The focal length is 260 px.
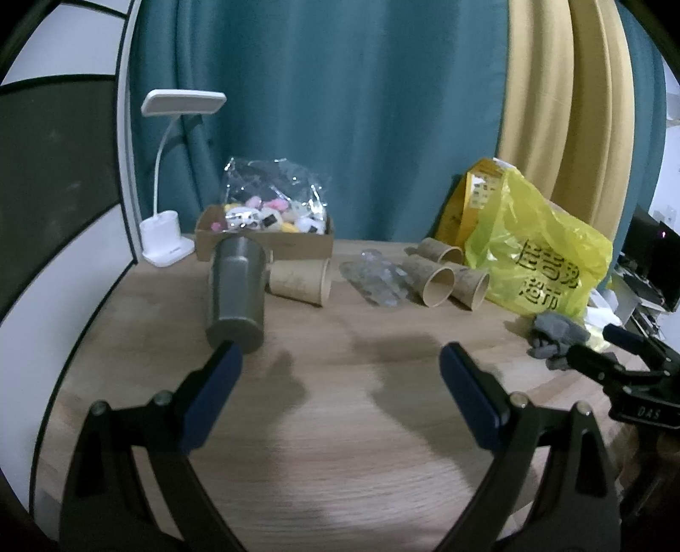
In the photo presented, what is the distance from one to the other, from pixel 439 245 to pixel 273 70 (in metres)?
0.472

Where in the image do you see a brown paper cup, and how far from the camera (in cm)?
(302, 281), 36.5 cm

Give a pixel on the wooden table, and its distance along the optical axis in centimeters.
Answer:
(340, 425), 24.1 centimeters

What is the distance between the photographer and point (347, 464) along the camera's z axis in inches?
8.00

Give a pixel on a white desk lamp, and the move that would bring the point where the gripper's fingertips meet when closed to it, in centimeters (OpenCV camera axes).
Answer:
(166, 242), offset (-34.1, -10.0, 30.3)

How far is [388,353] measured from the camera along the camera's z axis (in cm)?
33.4

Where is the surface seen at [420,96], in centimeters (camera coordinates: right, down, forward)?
(16.9, -36.9, 42.7)

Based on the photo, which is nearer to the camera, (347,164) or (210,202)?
(210,202)

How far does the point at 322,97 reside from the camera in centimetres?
41.8

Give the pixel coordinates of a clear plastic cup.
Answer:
(376, 283)

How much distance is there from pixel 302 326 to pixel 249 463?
201 mm

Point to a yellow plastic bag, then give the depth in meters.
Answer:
(540, 255), 0.413 meters

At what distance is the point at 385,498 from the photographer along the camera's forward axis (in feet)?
0.571

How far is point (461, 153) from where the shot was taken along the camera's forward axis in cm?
50.6

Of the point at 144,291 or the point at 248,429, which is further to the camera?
the point at 144,291

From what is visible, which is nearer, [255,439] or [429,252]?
[255,439]

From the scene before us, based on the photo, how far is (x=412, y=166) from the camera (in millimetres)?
515

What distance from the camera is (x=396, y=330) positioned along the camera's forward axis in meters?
0.371

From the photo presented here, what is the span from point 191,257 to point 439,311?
47.4 cm

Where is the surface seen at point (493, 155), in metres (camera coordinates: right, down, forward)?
(0.403, -0.314, 0.542)

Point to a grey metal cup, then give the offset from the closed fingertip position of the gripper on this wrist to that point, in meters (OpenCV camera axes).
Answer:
(236, 295), offset (-0.117, -0.012, 0.153)

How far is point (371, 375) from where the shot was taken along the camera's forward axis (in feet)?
0.989

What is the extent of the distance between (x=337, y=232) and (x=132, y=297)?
0.458 meters
